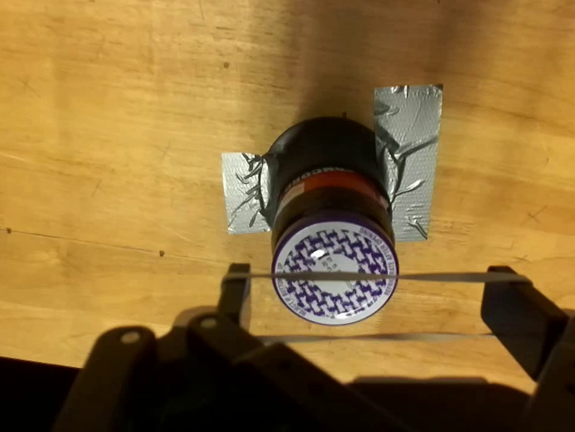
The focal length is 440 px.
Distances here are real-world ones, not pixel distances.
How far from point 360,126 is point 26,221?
29.7cm

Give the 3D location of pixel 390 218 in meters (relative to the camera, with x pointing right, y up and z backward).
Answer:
(0.062, -0.001, -0.262)

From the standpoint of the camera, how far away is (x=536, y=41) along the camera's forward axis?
0.303 meters

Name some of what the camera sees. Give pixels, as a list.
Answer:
- rubber band (344, 276)

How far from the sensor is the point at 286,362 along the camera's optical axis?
0.300 ft

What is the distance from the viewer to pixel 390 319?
0.406 m

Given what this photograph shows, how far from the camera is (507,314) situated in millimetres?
144

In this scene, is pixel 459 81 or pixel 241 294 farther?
pixel 459 81

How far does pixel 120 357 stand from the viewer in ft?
0.326

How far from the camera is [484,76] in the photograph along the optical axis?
12.38 inches

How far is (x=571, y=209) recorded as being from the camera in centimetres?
35.2

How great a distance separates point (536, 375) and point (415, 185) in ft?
0.769

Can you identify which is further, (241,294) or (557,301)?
(557,301)

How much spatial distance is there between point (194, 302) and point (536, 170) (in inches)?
12.22

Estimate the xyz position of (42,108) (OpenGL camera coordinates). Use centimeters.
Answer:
(-19.0, 8.3, -34.2)

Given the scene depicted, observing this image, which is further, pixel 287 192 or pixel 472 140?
pixel 472 140

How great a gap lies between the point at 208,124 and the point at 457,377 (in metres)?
0.335

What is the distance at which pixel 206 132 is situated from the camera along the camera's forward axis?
0.343m
